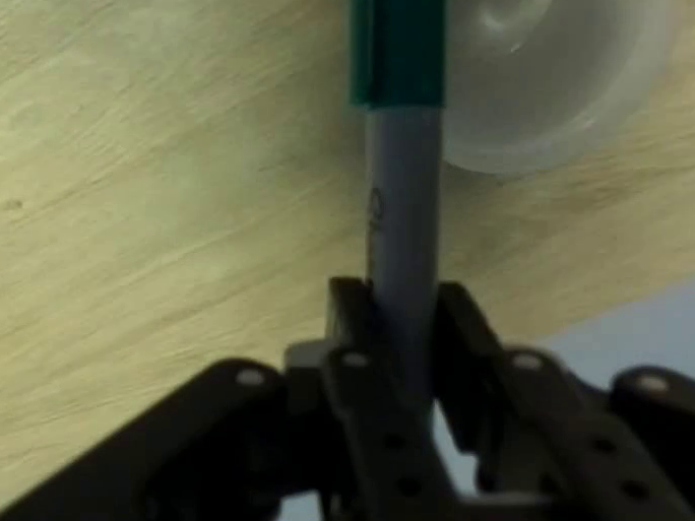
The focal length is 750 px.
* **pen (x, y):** (404, 150)
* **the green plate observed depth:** Not visible
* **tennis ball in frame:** Nope
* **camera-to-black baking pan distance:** Not in the image
